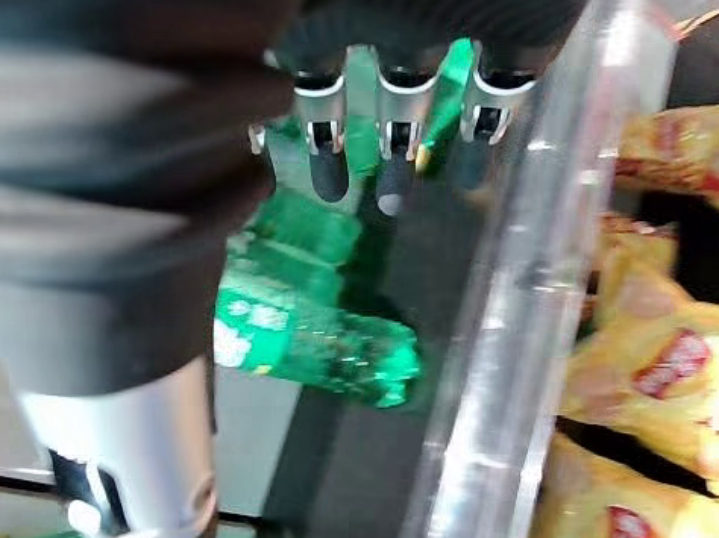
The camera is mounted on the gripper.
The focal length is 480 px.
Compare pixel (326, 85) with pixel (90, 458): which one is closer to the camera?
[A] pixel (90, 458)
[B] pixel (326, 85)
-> [A] pixel (90, 458)
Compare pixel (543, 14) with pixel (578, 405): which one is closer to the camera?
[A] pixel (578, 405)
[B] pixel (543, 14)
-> [B] pixel (543, 14)
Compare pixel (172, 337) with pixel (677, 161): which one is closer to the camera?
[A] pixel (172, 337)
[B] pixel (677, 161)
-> [A] pixel (172, 337)
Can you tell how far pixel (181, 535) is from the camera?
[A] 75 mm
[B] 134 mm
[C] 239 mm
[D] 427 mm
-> [A] 75 mm
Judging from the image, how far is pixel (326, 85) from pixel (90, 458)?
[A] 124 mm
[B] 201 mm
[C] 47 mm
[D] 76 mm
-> [A] 124 mm
